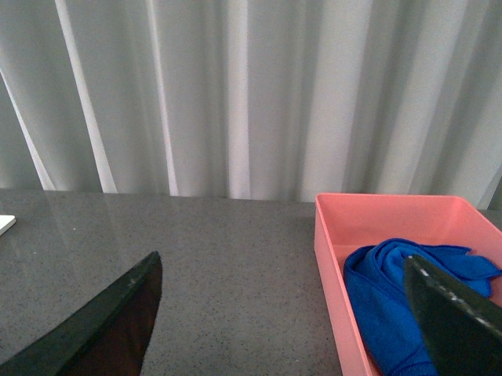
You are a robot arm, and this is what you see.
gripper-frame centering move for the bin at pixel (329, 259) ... right by 0.089 m; down by 0.197 m
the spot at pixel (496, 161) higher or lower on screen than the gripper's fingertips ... higher
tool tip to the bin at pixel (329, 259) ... 0.308 m
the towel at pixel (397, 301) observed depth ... 0.362 m
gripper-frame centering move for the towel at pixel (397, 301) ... right by 0.162 m; down by 0.222 m
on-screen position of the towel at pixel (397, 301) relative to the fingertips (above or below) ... below
